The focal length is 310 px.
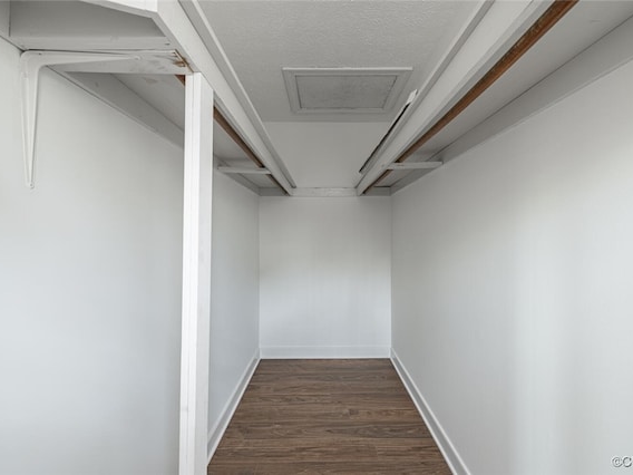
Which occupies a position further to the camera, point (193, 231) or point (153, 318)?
point (153, 318)

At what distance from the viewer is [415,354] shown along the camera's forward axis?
8.58 ft

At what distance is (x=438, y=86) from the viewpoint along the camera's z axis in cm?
106

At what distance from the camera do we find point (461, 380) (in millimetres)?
1718

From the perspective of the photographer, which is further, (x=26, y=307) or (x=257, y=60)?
(x=257, y=60)

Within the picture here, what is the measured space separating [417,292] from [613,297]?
69.6 inches

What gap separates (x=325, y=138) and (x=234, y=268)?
180cm

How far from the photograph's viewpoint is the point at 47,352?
86 cm

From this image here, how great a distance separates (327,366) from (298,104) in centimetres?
267

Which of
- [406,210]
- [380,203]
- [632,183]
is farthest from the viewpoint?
[380,203]

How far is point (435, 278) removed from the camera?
2.16 m

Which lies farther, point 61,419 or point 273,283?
point 273,283

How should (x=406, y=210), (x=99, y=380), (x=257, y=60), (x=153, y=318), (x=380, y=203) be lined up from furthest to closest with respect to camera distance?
(x=380, y=203)
(x=406, y=210)
(x=257, y=60)
(x=153, y=318)
(x=99, y=380)

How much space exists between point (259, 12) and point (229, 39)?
325 mm

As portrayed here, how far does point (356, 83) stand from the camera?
7.70ft

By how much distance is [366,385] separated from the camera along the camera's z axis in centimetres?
285

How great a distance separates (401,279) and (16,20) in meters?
2.96

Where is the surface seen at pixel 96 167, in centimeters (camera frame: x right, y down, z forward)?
(-74, -23, 105)

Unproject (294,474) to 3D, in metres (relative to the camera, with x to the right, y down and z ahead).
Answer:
(-0.13, 1.40, 1.82)

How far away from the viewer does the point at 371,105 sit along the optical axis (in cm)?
279

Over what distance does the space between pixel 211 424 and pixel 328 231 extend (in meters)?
2.16

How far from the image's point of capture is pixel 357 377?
118 inches

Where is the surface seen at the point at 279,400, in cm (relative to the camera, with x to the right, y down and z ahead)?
(-31, 138, 259)
